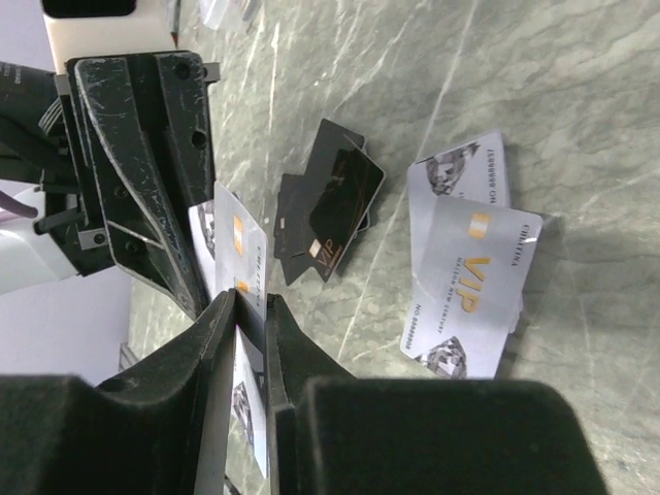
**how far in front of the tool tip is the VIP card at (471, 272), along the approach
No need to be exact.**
4 cm.

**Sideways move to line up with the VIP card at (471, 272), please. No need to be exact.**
Right: 10 cm.

